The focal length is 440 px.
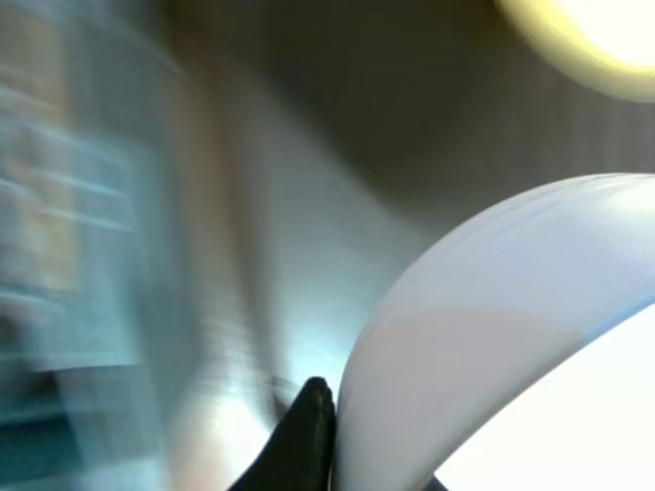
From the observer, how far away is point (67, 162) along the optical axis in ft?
0.615

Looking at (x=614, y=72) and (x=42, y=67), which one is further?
(x=614, y=72)

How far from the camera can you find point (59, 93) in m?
0.181

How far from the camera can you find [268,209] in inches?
8.05

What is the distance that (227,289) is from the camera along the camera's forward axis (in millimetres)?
210

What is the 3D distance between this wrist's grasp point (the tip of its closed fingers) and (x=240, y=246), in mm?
123

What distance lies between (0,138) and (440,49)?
0.190 m

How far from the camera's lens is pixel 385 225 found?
211mm

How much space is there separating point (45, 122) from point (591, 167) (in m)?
0.246

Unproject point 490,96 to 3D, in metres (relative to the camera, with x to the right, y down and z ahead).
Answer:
(0.074, -0.068, 0.201)

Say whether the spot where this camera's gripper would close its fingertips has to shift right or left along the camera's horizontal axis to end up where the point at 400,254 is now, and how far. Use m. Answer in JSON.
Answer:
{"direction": "right", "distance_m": 0.035}

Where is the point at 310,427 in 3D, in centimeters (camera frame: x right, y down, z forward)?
(-0.3, 3.0, 7.2)

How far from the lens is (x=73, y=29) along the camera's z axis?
0.177 m

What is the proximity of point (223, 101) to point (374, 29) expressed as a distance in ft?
0.238

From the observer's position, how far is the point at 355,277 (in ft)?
0.706

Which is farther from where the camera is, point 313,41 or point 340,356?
point 340,356

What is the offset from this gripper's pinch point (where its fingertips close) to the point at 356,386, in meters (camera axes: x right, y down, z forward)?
(0.005, -0.008, -0.014)

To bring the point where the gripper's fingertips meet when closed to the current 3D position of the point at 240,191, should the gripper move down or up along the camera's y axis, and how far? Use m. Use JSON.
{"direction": "up", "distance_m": 0.058}

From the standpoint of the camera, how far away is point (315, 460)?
0.214 feet

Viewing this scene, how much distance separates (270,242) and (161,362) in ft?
0.260

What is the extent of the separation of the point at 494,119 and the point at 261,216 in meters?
0.117

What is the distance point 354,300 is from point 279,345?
4.3cm

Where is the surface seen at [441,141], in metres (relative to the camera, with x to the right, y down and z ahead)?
(0.053, -0.048, 0.204)

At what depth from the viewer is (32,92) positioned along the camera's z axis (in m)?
0.180
